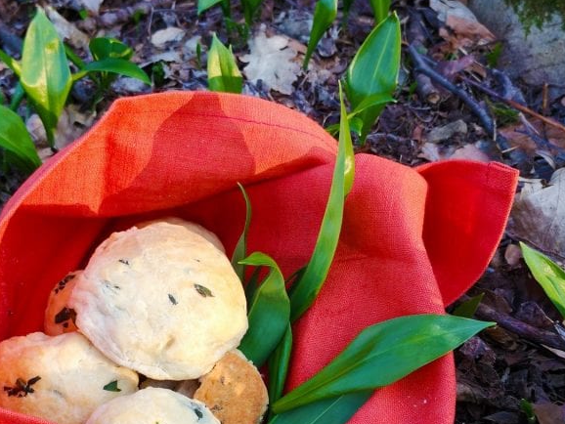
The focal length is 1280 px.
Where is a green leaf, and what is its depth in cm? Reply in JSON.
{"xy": [383, 356], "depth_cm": 53.4}
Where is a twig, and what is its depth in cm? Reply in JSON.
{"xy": [524, 108], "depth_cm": 74.7}
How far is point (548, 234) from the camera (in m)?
0.676
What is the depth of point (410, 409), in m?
0.535
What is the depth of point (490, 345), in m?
0.633
